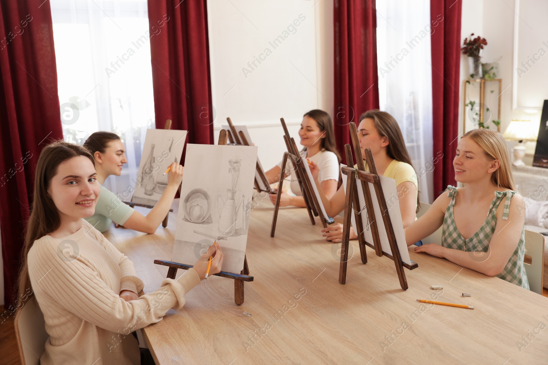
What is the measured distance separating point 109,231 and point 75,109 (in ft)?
5.04

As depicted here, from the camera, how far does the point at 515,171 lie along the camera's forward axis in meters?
4.26

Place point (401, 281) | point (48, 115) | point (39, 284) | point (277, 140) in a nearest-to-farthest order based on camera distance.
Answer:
1. point (39, 284)
2. point (401, 281)
3. point (48, 115)
4. point (277, 140)

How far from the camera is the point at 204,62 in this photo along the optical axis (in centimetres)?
373

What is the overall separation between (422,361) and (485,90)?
4745 mm

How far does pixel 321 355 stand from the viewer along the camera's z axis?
1.12 metres

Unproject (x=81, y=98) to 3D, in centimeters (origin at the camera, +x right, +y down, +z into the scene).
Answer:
(-158, -69, 344)

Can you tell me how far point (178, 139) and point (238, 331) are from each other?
1.39 meters

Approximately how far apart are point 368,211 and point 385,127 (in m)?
0.88

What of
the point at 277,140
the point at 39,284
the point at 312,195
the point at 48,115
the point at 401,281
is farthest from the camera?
the point at 277,140

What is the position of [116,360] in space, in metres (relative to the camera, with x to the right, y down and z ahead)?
(-0.52, 0.58, 1.37)

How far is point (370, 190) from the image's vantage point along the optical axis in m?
1.56

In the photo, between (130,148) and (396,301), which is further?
(130,148)

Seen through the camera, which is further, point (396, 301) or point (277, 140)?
point (277, 140)

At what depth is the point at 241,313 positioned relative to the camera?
1.37 meters

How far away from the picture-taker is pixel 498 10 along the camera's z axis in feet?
15.6

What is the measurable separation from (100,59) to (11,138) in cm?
92

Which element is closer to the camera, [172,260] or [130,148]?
[172,260]

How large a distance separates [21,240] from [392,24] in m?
4.15

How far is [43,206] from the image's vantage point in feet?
4.37

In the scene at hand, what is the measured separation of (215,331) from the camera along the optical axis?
1264mm

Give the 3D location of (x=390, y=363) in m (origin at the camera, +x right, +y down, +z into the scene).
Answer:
(0.30, 0.46, 1.08)

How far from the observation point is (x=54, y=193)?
134 cm
